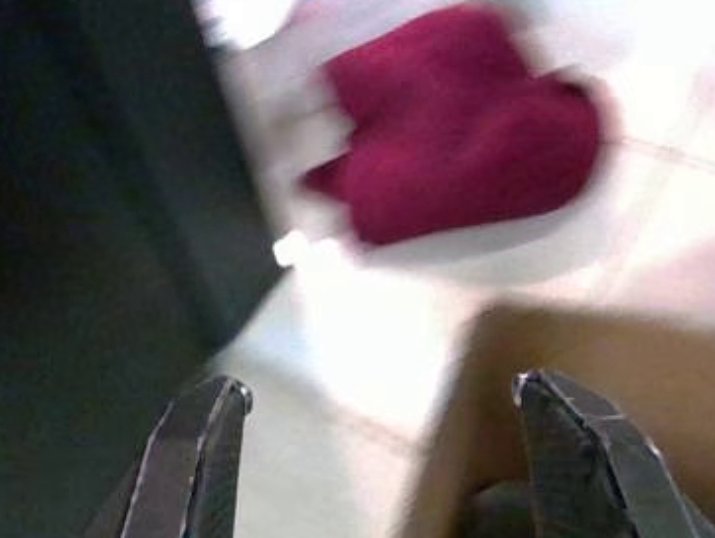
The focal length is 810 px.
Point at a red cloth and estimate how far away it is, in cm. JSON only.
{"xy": [459, 131], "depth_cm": 89.1}
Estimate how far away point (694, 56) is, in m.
1.068
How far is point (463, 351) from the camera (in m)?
0.447
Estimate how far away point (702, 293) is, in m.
0.885
